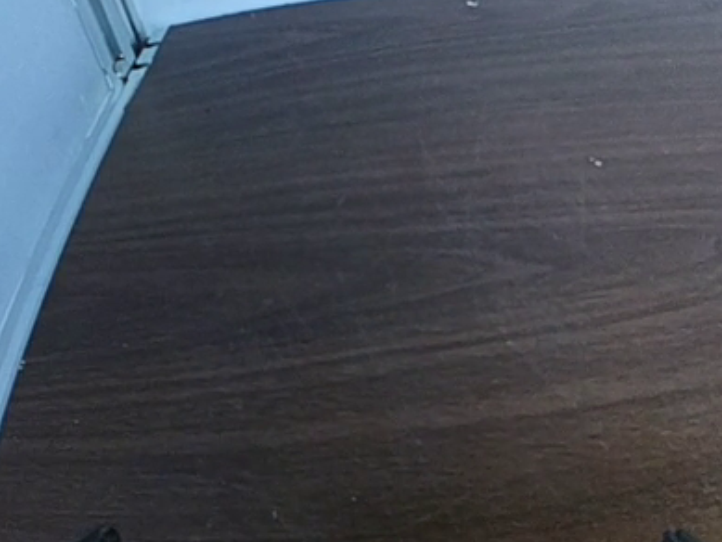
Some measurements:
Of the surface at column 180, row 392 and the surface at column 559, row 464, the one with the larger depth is the surface at column 180, row 392.
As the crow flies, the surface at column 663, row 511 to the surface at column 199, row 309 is 17 cm.
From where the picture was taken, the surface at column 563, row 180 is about 24 cm away.
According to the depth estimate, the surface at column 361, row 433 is 18 cm from the camera.
